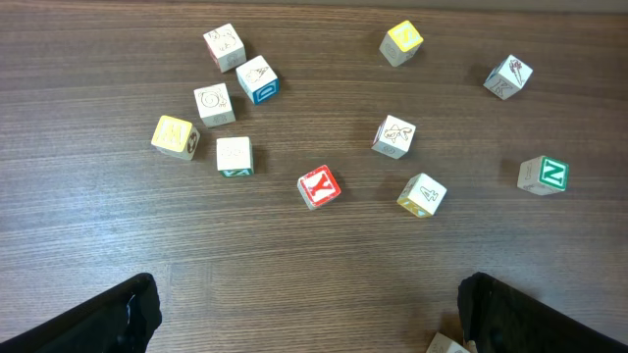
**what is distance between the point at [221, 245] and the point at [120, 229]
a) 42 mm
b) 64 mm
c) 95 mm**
c

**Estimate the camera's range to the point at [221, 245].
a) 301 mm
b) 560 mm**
a

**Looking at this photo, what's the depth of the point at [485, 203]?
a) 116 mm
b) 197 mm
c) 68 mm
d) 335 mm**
d

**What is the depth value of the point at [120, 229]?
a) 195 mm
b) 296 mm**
b

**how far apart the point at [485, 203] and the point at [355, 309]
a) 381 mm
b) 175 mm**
b

